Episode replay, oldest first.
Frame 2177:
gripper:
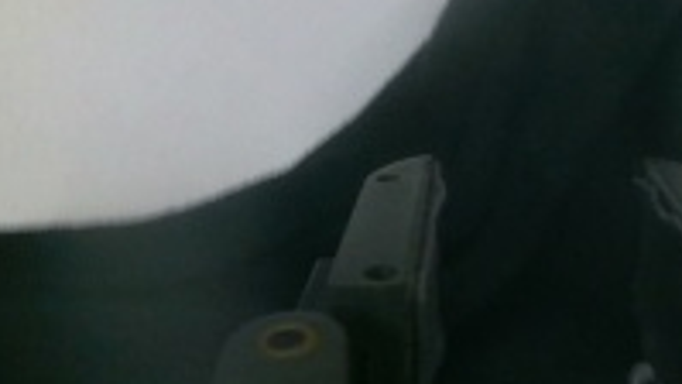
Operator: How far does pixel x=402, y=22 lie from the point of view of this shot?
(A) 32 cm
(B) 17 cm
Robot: (B) 17 cm
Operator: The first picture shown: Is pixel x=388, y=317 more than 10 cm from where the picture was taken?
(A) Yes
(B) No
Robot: (B) No
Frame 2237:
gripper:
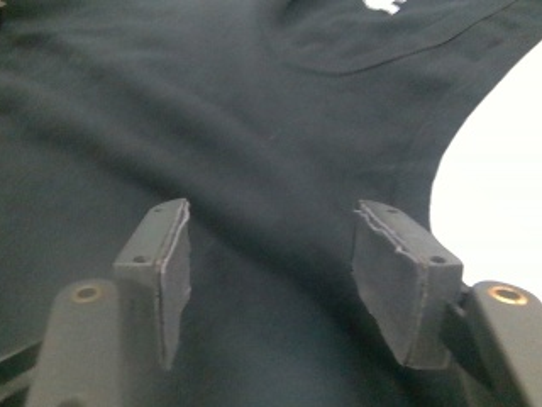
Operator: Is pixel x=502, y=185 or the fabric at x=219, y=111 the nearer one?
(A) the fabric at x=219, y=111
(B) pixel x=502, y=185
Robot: (B) pixel x=502, y=185
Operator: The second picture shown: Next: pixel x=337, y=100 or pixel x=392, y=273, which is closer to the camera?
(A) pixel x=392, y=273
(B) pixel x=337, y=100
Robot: (A) pixel x=392, y=273
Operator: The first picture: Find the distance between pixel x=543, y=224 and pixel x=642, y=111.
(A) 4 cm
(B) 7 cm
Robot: (A) 4 cm
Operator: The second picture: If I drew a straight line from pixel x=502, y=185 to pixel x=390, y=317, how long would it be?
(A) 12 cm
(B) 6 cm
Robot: (A) 12 cm
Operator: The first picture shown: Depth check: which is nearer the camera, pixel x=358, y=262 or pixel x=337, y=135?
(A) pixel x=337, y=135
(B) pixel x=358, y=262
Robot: (B) pixel x=358, y=262
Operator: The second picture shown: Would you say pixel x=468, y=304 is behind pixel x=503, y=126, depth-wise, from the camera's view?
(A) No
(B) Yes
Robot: (A) No
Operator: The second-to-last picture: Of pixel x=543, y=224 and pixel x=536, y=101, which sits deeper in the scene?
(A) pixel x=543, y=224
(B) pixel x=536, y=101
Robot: (B) pixel x=536, y=101
